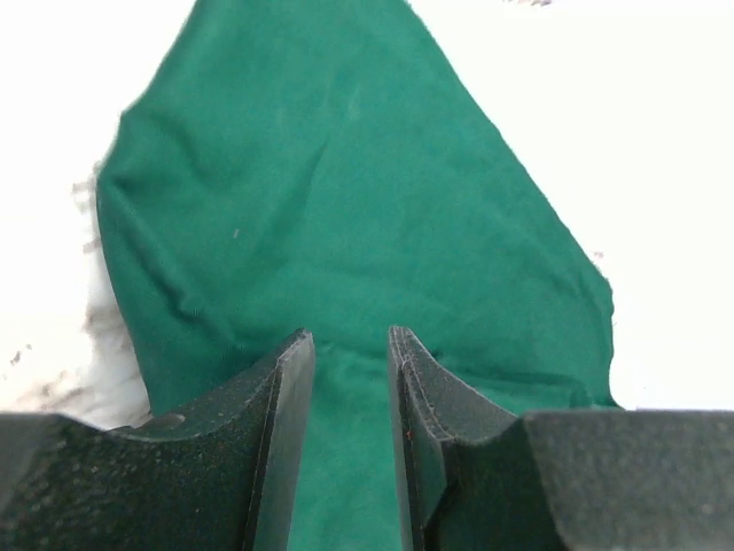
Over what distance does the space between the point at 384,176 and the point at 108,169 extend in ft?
0.492

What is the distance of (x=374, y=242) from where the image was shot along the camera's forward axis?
24.8 cm

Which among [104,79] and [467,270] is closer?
[104,79]

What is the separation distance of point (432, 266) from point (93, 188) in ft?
0.637

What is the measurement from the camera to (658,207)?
59.8 cm

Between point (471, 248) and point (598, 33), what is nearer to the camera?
point (471, 248)

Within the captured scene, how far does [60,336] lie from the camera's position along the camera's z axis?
138 mm

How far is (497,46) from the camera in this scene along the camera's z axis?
1.308 feet

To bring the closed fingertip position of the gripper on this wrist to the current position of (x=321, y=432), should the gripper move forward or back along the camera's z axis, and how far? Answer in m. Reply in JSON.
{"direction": "forward", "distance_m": 0.061}

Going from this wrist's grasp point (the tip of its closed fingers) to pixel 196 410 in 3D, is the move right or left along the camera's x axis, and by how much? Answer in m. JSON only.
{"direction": "left", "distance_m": 0.024}

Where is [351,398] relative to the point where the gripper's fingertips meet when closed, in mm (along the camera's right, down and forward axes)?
(-3, 40, 77)

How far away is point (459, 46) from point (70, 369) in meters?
0.336

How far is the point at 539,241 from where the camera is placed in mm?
425

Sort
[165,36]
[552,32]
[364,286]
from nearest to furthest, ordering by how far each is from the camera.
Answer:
[165,36], [364,286], [552,32]

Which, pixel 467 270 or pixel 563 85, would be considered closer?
pixel 467 270

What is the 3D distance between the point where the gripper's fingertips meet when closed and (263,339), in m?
0.054

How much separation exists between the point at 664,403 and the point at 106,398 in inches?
31.89

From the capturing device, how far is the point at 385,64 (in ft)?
0.860

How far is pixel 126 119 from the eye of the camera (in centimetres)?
14.8

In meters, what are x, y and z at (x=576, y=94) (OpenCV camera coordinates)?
(0.264, -0.240, 0.574)

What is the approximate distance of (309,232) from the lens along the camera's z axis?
21.2 centimetres

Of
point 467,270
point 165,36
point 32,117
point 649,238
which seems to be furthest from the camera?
point 649,238

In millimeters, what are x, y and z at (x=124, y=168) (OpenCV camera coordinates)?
(-80, -37, 144)

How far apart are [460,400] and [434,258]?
0.690 ft

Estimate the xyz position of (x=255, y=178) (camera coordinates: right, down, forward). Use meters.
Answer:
(-0.048, -0.043, 0.187)

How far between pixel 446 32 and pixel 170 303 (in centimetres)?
28.9

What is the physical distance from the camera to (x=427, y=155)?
29.2 centimetres
